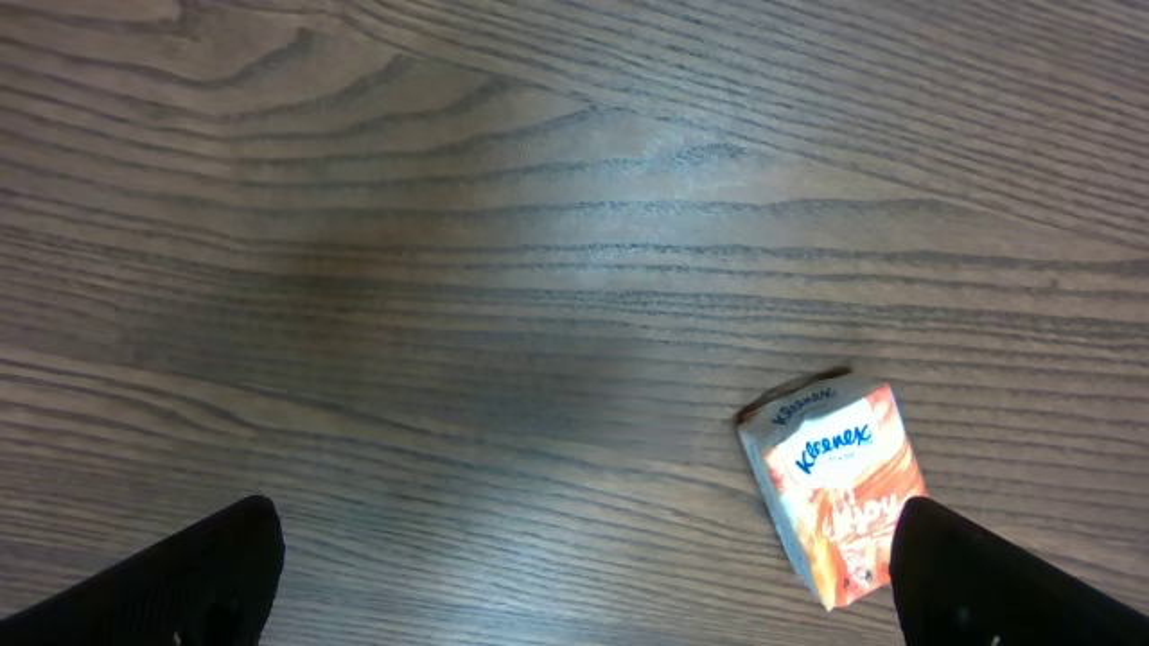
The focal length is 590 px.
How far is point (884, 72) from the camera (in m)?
0.205
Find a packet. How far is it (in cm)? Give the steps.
Location: (819, 427)
Endpoints: (771, 511), (913, 456)
Size in pixels = sqrt((913 - 771)^2 + (511 - 456)^2) = 152 px
Physical size: about 5.5 cm
Distance = focal length * physical size / size in pixels = 590 * 5.5 / 152 = 21.3 cm
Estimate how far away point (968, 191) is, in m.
0.217
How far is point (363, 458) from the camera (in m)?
0.211
